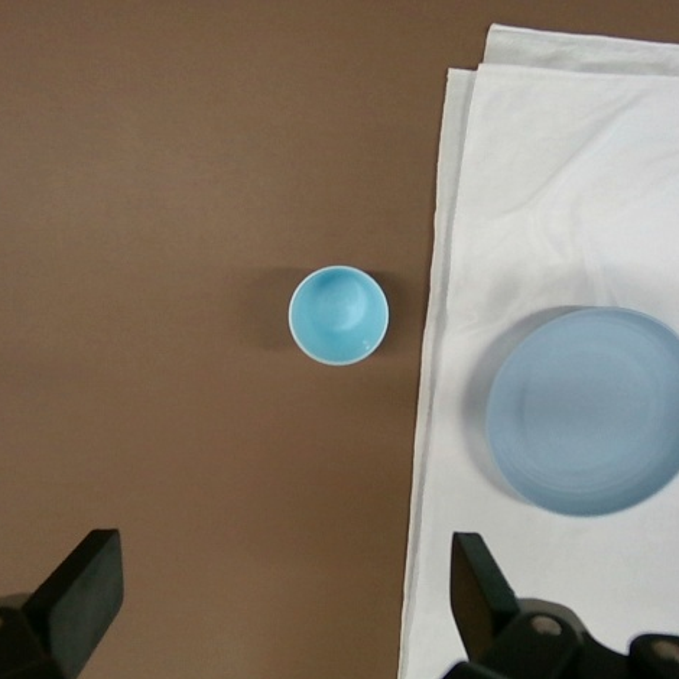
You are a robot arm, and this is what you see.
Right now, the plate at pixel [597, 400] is 0.44 m from the gripper tips.
